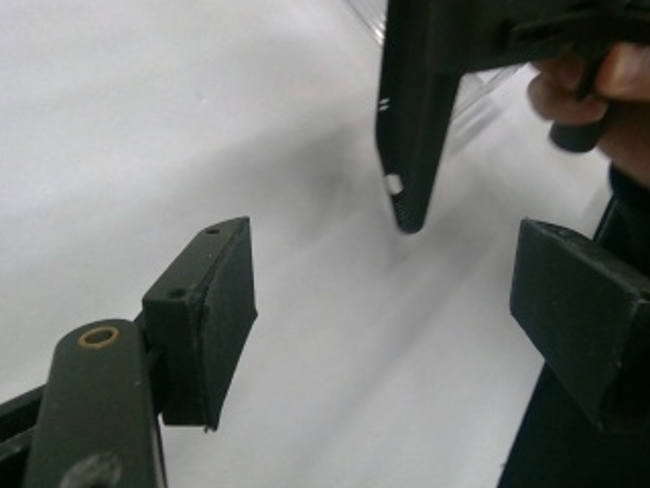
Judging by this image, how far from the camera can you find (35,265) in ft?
0.519

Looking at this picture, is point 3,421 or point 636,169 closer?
point 3,421

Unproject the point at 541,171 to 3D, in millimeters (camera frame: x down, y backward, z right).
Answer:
(-64, -386, 193)

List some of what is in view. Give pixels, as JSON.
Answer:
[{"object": "case", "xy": [413, 123]}]

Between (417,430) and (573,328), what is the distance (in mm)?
147

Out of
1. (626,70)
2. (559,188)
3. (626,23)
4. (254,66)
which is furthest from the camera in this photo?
(559,188)

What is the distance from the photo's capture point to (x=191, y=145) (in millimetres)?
211

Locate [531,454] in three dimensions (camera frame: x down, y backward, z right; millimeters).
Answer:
(118, -243, 116)

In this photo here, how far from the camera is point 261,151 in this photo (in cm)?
23.1

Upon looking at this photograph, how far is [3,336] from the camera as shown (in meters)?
0.145

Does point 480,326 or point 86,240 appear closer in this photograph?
point 86,240

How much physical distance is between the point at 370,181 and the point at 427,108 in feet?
0.397

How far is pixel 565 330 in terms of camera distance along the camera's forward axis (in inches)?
3.40

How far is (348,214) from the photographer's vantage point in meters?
0.245

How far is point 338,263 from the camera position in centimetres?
22.8

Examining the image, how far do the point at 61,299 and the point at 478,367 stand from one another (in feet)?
0.687

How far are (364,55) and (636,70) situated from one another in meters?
0.192

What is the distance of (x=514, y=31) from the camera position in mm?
118
